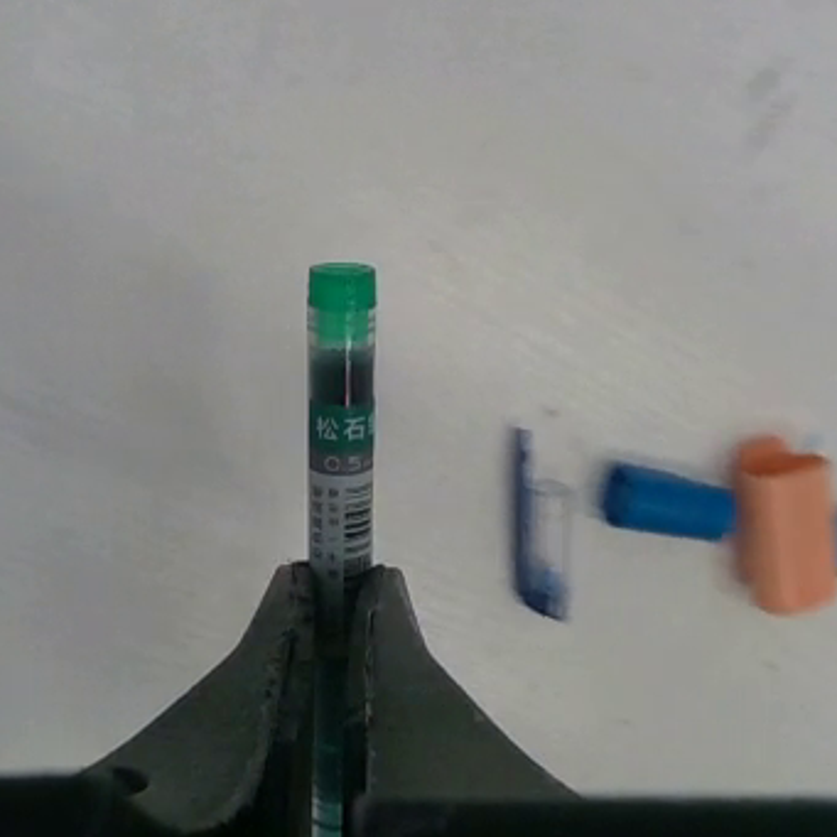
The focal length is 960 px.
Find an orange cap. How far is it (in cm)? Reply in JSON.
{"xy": [784, 489], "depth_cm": 23.9}
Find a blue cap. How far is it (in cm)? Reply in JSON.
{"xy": [641, 497], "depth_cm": 23.6}
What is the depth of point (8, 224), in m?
0.203
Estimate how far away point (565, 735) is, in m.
0.257
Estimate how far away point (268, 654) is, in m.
0.104
